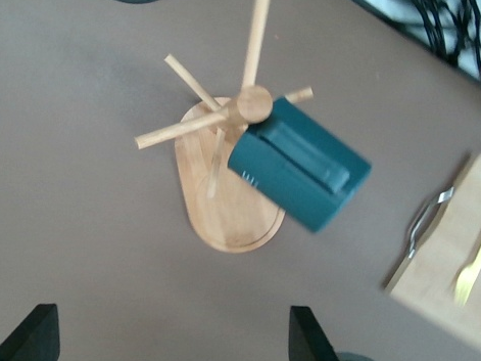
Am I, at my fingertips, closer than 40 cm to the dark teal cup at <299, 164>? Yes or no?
yes

